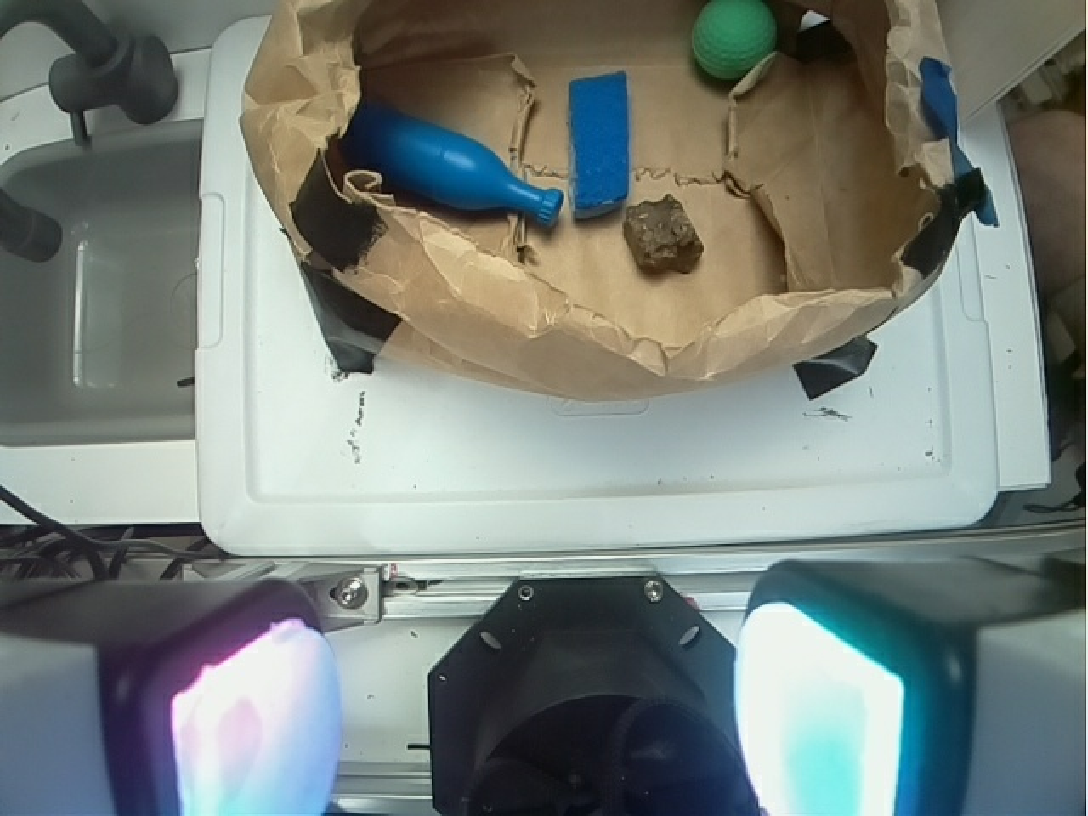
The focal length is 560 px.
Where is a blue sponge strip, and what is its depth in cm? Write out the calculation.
Pixel: (599, 121)
Edge pixels: (572, 145), (629, 145)
Span in the image = 629 - 572 = 57 px
Actual span ≈ 2.8 cm
Distance = focal length · actual span / span in the image = 560 · 2.8 / 57 = 27.5 cm
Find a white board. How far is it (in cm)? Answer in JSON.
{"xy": [595, 468], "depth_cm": 27.2}
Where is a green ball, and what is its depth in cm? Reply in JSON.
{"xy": [736, 38], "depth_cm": 25.5}
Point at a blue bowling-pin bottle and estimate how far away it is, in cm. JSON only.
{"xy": [444, 164], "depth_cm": 25.9}
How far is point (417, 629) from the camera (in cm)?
27.2
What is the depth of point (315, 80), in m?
0.187
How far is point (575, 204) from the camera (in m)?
0.263
